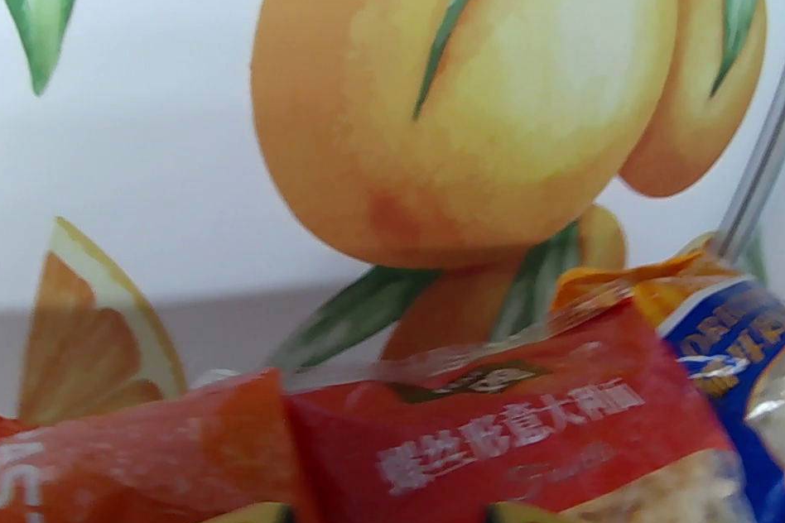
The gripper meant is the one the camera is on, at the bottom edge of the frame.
Q1. The red bag at pixel (500, 436) — how far ahead of the fingertips along the approach axis?
Options: 3.2 centimeters | 10.1 centimeters | 5.7 centimeters | 18.0 centimeters
A1. 3.2 centimeters

Q2. Relative to the gripper, is the red bag at pixel (500, 436) on the left?
Options: Yes | No
A2. No

